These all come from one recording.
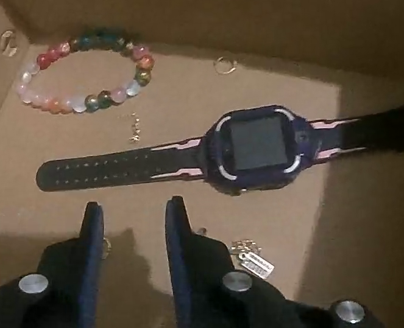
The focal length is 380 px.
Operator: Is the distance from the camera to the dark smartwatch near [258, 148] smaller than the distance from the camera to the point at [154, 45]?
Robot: Yep.
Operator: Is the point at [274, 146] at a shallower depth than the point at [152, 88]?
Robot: Yep.
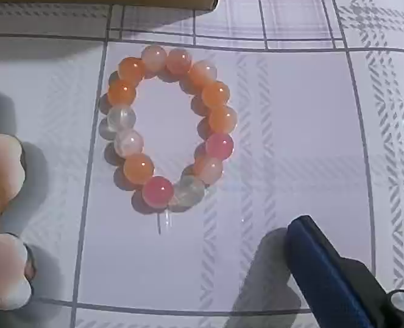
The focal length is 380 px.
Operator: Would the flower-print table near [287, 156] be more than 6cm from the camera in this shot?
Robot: Yep.
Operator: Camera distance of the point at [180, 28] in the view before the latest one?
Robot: 20.9cm.
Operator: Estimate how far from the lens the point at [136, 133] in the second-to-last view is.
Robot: 22.0cm.
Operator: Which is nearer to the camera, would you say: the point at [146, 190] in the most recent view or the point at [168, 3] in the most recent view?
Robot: The point at [146, 190] in the most recent view.
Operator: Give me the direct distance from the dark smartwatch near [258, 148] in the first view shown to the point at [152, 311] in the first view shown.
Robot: 10.1cm.
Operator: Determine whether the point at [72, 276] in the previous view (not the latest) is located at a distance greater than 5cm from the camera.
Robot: Yep.
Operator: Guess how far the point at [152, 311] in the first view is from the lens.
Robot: 18.7cm.
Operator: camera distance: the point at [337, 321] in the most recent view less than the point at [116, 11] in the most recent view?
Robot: Yep.
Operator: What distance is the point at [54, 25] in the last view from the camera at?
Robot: 13.5cm.
